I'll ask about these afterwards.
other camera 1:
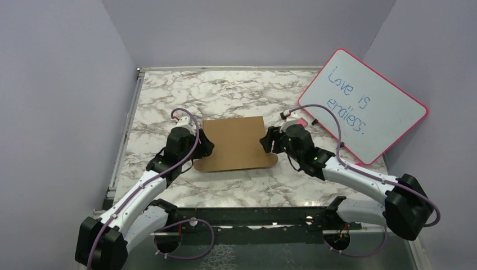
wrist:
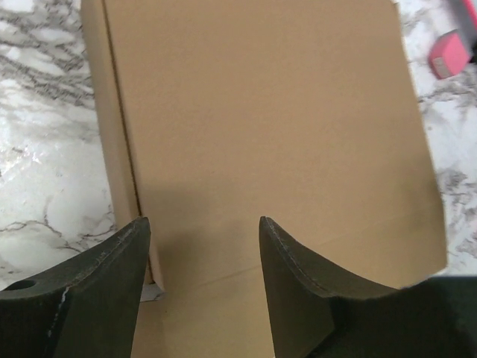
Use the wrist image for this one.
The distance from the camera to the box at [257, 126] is 204 mm.
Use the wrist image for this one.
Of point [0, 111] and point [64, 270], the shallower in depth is point [64, 270].
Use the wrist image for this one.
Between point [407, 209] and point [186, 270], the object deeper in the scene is point [407, 209].
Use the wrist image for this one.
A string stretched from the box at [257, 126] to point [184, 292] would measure 107 mm.
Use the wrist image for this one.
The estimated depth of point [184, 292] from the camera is 166 mm.
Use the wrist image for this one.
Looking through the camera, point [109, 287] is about 89 mm away.
